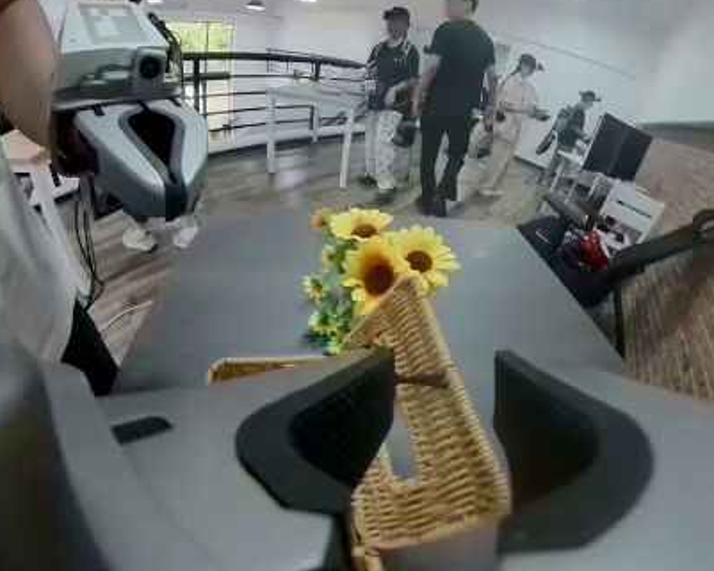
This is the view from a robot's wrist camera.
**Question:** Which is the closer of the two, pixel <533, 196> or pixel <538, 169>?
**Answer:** In the depth comparison of pixel <533, 196> and pixel <538, 169>, the closer one is pixel <533, 196>.

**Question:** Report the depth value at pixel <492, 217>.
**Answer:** The distance from the camera to pixel <492, 217> is 2.36 m.

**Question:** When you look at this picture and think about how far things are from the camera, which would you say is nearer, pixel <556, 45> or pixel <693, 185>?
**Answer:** Comparing pixel <556, 45> with pixel <693, 185>, the nearer to the camera is pixel <693, 185>.

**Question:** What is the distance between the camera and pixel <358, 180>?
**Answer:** Pixel <358, 180> is at a depth of 2.65 m.

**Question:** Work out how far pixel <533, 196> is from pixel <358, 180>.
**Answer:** The real-world distance between pixel <533, 196> and pixel <358, 180> is approximately 2.29 m.

